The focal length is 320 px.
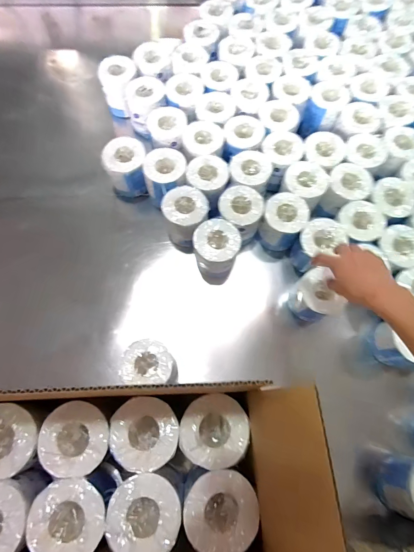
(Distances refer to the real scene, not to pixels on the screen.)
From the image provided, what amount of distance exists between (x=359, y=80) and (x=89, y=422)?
0.958m

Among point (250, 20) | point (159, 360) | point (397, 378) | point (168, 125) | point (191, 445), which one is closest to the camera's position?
point (191, 445)

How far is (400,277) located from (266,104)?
51.0 centimetres

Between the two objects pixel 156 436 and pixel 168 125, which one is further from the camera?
pixel 168 125

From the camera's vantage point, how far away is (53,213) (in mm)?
927

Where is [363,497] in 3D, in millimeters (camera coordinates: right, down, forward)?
(320, 452, 656)

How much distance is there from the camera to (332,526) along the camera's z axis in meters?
0.257

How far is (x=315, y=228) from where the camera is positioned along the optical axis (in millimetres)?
682

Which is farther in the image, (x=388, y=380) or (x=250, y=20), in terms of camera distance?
(x=250, y=20)

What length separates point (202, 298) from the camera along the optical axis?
2.861 ft

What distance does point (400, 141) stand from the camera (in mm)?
749

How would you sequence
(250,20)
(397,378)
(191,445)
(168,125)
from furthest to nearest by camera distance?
(250,20) → (168,125) → (397,378) → (191,445)

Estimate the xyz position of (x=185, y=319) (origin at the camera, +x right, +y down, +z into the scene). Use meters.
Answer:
(-0.058, 0.119, 0.873)

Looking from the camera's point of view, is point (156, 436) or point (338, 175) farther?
point (338, 175)

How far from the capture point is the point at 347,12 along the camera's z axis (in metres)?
0.899

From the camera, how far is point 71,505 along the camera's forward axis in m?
0.419

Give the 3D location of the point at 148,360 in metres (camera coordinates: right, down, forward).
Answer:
(-0.108, 0.155, 0.589)

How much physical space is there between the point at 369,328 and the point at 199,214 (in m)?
0.444

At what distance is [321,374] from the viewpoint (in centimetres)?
74.1

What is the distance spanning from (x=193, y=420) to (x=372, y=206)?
580mm

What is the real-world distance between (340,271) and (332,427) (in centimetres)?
41.4

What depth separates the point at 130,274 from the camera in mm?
843

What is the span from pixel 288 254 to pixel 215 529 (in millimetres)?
558
